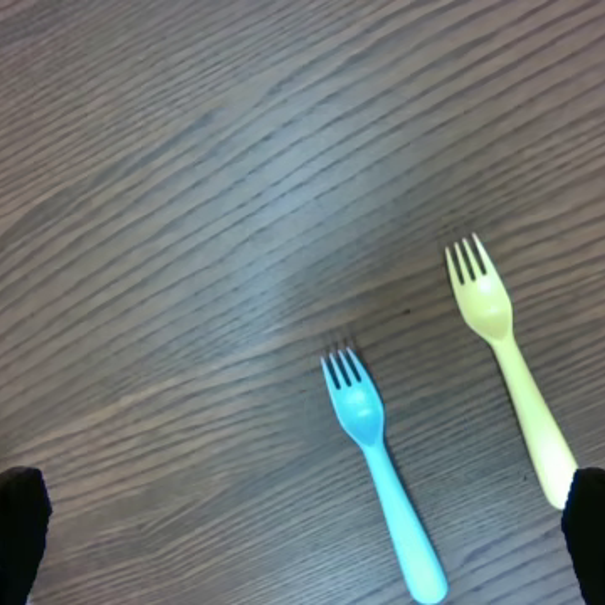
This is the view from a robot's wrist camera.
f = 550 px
**Question:** Where does the fork at (353, 392) sit laterally compared with the fingertips, in cm? Tell me briefly.
**Answer:** 2.9 cm to the right or so.

**Question:** Teleop check — nudging the hand 30 cm forward, would it still be short of the fork at (353, 392)?
**Answer:** No

